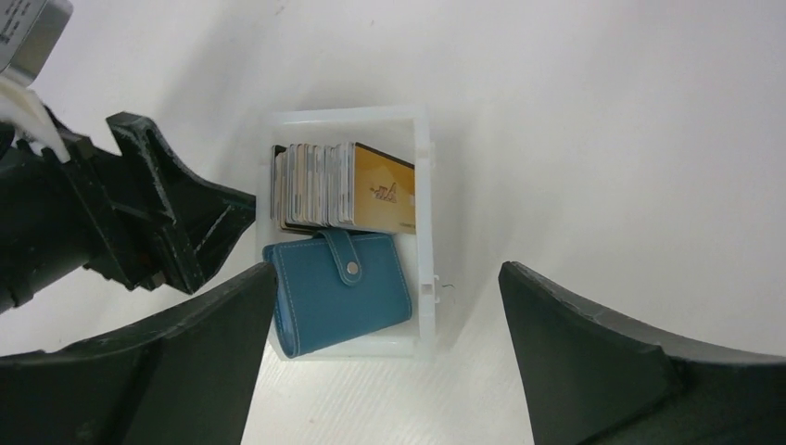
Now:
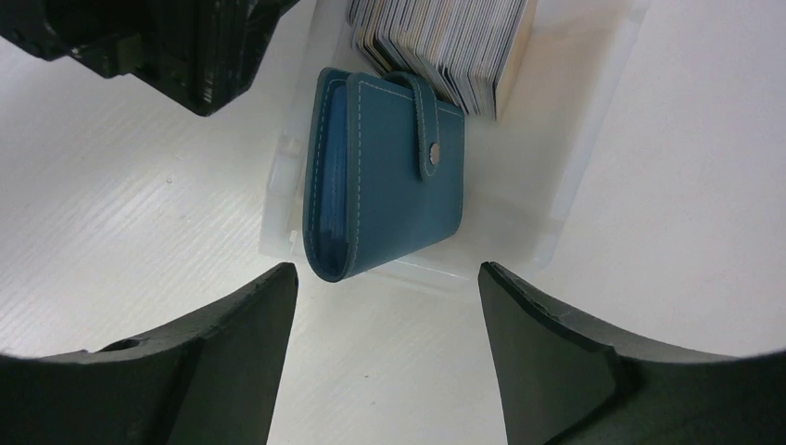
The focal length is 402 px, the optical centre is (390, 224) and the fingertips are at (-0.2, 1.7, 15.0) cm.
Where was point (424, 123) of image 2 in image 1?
[337, 253]
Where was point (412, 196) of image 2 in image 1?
[345, 297]
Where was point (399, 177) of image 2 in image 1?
[329, 289]
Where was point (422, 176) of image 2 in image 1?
[346, 284]
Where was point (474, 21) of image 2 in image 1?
[332, 196]
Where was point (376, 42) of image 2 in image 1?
[287, 223]
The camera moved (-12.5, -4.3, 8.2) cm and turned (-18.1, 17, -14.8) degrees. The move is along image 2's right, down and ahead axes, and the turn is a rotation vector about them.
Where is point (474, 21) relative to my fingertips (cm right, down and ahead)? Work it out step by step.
Same point in image 1: (332, 196)
Lens distortion: small
Corrected for the turn = (332, 196) rotated by (18.1, -17, 14.8) degrees = (220, 17)
Parallax in x = 220 - 474 = -254 px
Pixels from centre = 220 - 390 = -170 px
Depth = (focal length × move right - pixels from centre × move ahead) / parallax = (402 × (-12.5) - (-170) × 8.2) / (-254) = (-5025 - (-1394)) / (-254) = -3631 / (-254) = 14.3 cm
Right of the camera = (x - centre x) × depth / focal length = (474 - 390) × 14.3 / 402 = 3.0 cm
Down from the camera = (y - centre y) × depth / focal length = (21 - 224) × 14.3 / 402 = -7.2 cm
Offset = (right, down, depth) - fingertips = (3.0, -7.2, 14.3) - (-0.2, 1.7, 15.0) = (3.2, -8.9, -0.7) cm
Between the fingers? no
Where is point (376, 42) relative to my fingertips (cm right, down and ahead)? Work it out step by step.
Same point in image 1: (287, 223)
Lens distortion: small
Corrected for the turn = (287, 223) rotated by (18.1, -17, 14.8) degrees = (156, 32)
Parallax in x = 156 - 376 = -220 px
Pixels from centre = 156 - 390 = -234 px
Depth = (focal length × move right - pixels from centre × move ahead) / parallax = (402 × (-12.5) - (-234) × 8.2) / (-220) = (-5025 - (-1918.8)) / (-220) = -3106.2 / (-220) = 14.1 cm
Right of the camera = (x - centre x) × depth / focal length = (376 - 390) × 14.1 / 402 = -0.5 cm
Down from the camera = (y - centre y) × depth / focal length = (42 - 224) × 14.1 / 402 = -6.4 cm
Offset = (right, down, depth) - fingertips = (-0.5, -6.4, 14.1) - (-0.2, 1.7, 15.0) = (-0.3, -8.1, -0.9) cm
Between the fingers? no
